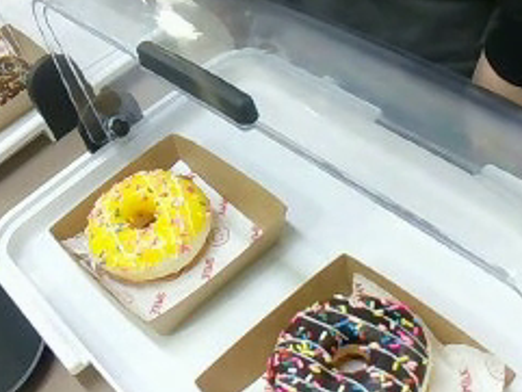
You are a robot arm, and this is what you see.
The donut near (152, 224) width, in cm? 9.2
